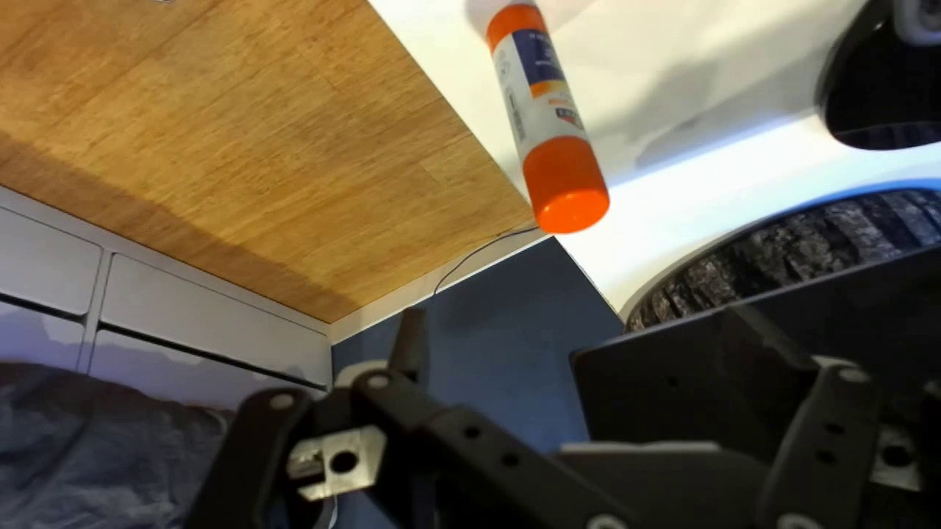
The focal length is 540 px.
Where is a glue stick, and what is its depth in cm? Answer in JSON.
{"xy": [563, 177], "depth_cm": 18.9}
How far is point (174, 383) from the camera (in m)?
1.38
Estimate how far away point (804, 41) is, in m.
0.28
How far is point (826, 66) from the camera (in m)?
0.30
